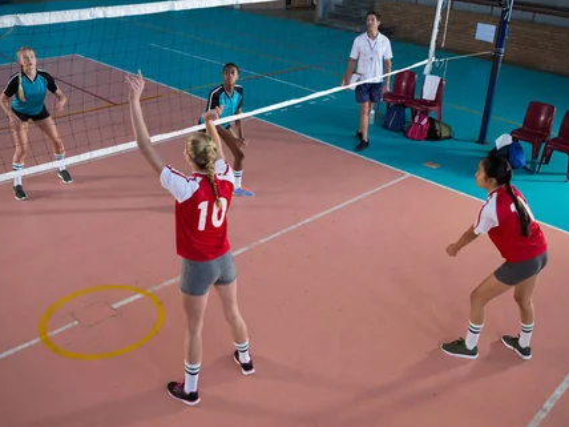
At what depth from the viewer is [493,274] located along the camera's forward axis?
4588mm

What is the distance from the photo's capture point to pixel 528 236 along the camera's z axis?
14.0 feet

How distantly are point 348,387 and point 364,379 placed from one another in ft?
0.58

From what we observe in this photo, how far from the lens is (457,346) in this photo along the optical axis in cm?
508

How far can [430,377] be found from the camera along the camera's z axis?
4812 mm

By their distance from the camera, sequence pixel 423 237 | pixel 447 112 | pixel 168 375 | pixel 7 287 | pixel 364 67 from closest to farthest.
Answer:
pixel 168 375
pixel 7 287
pixel 423 237
pixel 364 67
pixel 447 112

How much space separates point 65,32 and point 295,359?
1646cm

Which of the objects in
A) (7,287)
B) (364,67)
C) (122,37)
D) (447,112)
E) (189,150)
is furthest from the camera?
(122,37)

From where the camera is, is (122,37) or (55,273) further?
(122,37)

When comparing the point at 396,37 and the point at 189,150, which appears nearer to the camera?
the point at 189,150

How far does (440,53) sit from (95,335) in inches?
575

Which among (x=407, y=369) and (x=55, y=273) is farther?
(x=55, y=273)

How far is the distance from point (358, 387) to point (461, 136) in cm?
679

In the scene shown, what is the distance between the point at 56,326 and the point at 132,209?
2377mm

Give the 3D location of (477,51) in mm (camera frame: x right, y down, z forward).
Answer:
(5724, -4789, 16872)

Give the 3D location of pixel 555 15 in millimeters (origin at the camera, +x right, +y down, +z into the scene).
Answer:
(7118, -5204, 14967)

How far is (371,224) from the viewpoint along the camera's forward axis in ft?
23.6

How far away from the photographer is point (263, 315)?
18.0 ft

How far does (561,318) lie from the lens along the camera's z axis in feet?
18.2

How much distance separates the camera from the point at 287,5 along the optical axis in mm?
22990

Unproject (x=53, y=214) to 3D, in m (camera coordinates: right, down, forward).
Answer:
(-2.88, 0.02, 7.26)

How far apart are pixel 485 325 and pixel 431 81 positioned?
5.85 meters

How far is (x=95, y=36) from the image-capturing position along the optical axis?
17.8m
